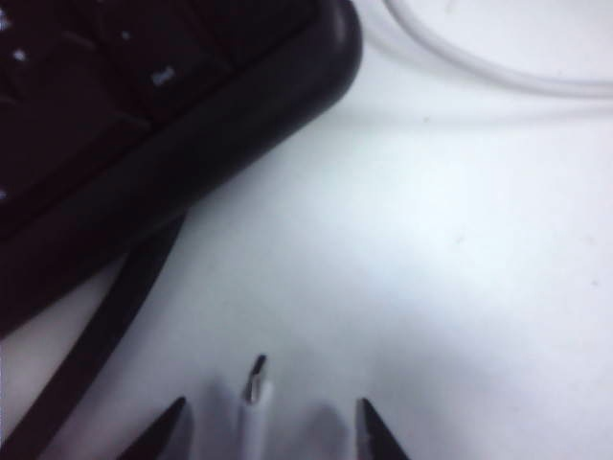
Please tell me the depth of the spot at pixel <543, 285> as seen from the camera. Roughly is fine.
10 cm.

depth of the spot at pixel <195, 240>
Roughly is fine.
11 cm.

How far into the scene is the spot at pixel <216, 117>, counting from the camera? Roughly is fine.
9 cm.

Camera-to-spot at pixel <41, 257> range? Roughly is fine.
9 cm.

Range to the spot at pixel <323, 276>? Roughly is fine.
11 cm.

What depth does the camera see the spot at pixel <592, 184> at? Roughly is fine.
11 cm.

